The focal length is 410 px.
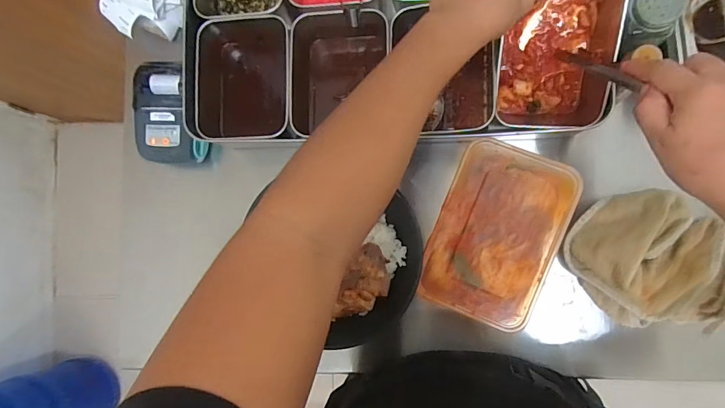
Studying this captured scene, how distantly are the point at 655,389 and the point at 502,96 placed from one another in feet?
1.311

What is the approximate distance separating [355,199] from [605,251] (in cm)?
28.7

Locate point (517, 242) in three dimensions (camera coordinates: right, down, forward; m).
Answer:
(0.153, 0.039, 0.397)

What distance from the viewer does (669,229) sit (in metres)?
0.385

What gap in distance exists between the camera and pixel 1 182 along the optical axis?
1216 mm

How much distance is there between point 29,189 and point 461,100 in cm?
141.3

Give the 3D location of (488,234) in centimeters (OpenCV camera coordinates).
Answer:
(12.7, 3.1, 40.8)

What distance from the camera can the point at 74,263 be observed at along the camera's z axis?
1.470m

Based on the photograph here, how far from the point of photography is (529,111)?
1.442ft

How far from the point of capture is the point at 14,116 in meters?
1.224

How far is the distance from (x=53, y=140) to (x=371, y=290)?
55.09 inches

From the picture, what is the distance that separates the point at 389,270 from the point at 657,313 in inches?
10.37

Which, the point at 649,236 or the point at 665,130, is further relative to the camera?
the point at 649,236

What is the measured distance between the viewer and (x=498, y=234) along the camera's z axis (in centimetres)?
40.6

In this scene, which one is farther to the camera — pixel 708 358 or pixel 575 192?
pixel 708 358

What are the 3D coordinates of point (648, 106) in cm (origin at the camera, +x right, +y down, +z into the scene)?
(20.2, -6.8, 28.4)

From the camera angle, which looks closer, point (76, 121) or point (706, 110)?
point (706, 110)

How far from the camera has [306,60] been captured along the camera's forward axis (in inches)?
18.37

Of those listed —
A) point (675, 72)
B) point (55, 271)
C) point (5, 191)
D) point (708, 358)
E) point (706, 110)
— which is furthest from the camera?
point (55, 271)

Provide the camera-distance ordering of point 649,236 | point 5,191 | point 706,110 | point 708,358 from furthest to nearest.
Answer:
point 5,191
point 708,358
point 649,236
point 706,110

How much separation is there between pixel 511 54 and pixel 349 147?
268mm

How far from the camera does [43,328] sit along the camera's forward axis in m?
1.398

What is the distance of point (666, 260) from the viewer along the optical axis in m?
0.389
